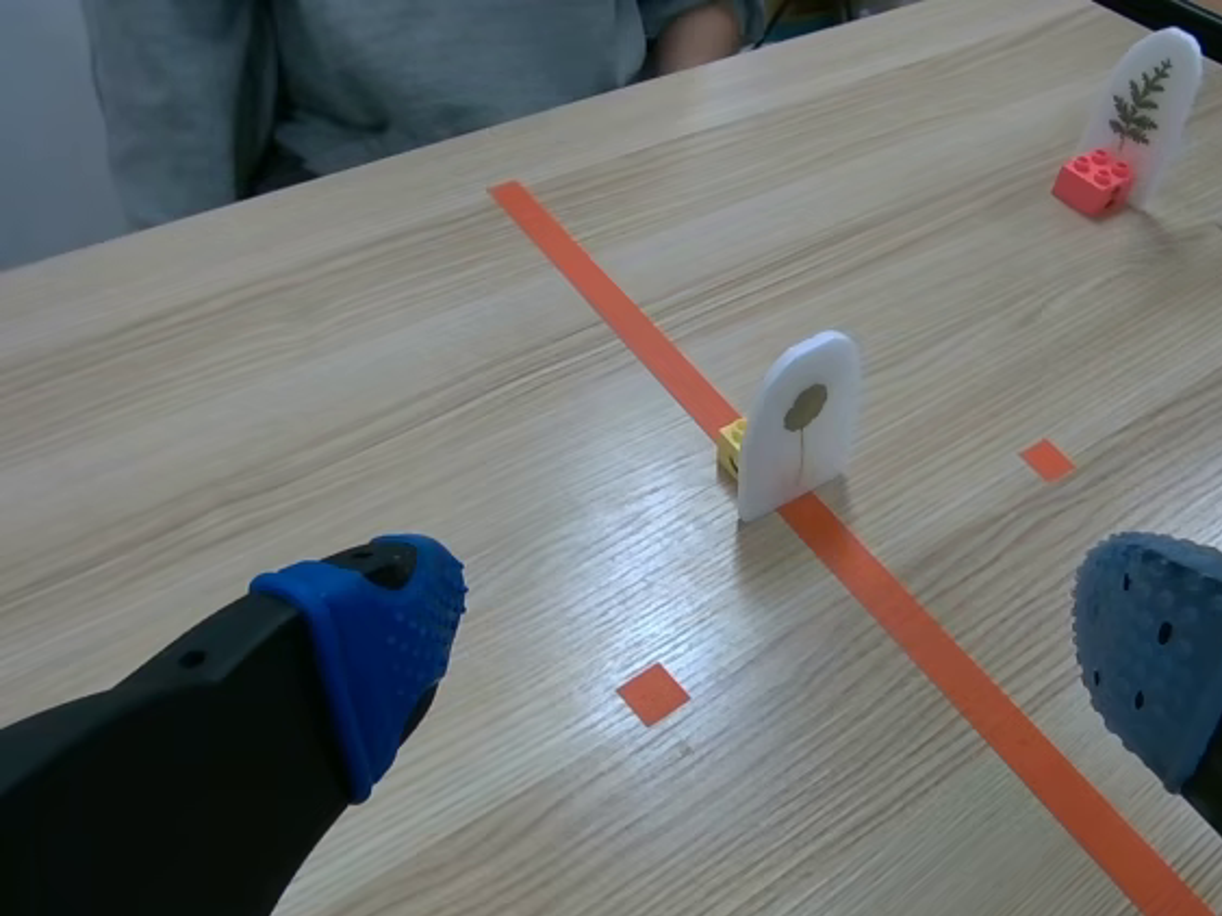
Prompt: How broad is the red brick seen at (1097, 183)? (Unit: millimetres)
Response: 42 mm.

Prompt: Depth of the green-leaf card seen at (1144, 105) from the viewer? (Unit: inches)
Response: 18.2 in.

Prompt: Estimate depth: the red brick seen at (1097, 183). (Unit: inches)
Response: 18.9 in.

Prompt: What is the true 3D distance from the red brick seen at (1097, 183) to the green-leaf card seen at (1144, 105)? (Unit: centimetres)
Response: 4.4 cm.

